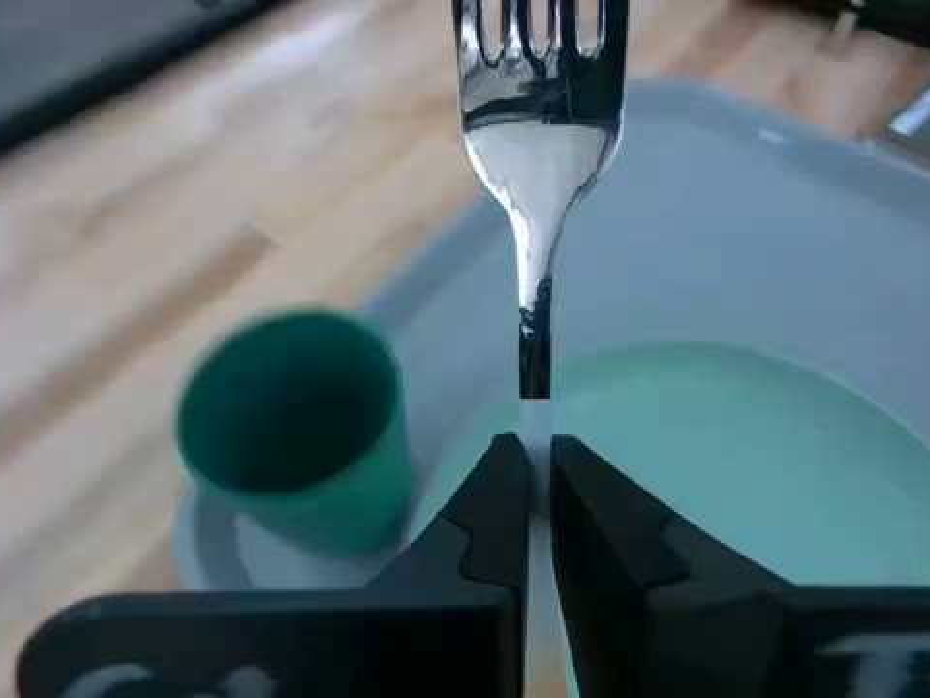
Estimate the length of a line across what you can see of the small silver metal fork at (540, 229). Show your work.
Physical size: about 5.4 cm
Endpoints: (540, 49), (540, 398)
Size in the image = 398 - 49 = 349 px
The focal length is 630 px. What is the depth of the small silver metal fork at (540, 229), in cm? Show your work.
Distance from the camera = focal length * physical size / size in the image = 630 * 5.4 / 349 = 9.7 cm
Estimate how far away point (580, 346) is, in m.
0.355
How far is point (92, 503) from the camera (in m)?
0.307
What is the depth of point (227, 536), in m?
0.292
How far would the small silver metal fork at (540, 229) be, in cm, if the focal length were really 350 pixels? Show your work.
Distance from the camera = focal length * physical size / size in the image = 350 * 5.4 / 349 = 5.4 cm
